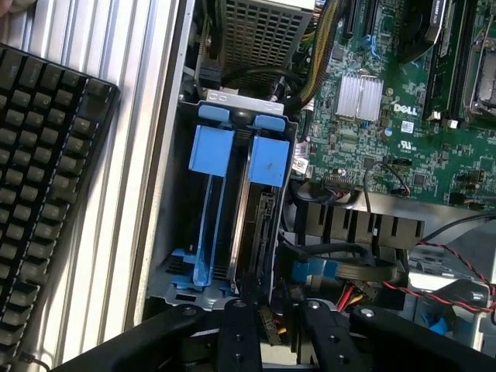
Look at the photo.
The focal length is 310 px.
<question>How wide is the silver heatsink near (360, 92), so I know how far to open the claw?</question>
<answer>About 1.7 inches</answer>
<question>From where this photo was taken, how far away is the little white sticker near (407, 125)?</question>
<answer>About 12.8 inches</answer>
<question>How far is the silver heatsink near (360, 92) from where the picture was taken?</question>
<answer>About 12.3 inches</answer>
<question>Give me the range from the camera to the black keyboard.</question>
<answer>About 11.4 inches</answer>
